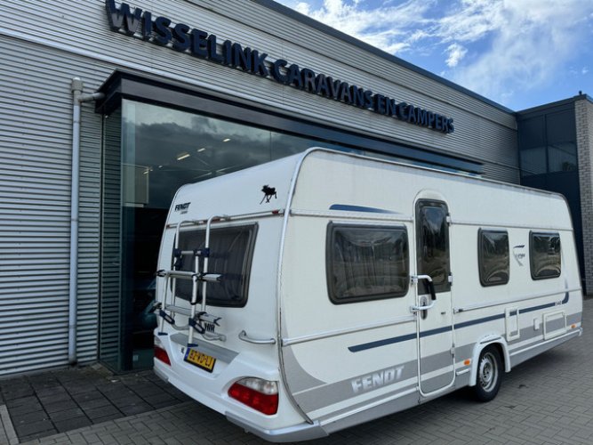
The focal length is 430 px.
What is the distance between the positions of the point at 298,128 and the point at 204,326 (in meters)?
5.45

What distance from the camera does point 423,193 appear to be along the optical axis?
4.37 meters

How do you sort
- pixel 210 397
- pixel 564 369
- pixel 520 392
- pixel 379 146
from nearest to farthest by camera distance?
pixel 210 397, pixel 520 392, pixel 564 369, pixel 379 146

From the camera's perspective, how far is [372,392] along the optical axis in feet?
11.9

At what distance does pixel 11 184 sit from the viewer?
235 inches

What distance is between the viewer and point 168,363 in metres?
4.26

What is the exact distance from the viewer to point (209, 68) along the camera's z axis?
7.96m

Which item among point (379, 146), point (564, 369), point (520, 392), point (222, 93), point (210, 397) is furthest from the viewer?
point (379, 146)

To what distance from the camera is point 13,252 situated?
235 inches

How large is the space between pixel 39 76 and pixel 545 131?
16152 millimetres

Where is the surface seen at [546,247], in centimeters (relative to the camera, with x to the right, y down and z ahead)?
(365, 37, 621)

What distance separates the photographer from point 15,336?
5902mm

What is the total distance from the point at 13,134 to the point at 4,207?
3.43ft

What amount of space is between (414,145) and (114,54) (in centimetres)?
736

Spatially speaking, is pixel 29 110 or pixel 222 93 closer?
pixel 29 110

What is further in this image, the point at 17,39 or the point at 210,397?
the point at 17,39

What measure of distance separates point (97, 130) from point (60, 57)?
45.5 inches

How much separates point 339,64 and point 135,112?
5.64 metres

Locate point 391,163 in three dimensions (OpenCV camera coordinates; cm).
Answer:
(92, -57, 411)

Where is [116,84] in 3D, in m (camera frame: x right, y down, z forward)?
(-2.58, -1.97, 6.11)

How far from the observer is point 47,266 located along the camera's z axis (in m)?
6.19

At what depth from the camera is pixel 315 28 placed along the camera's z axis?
9.82m
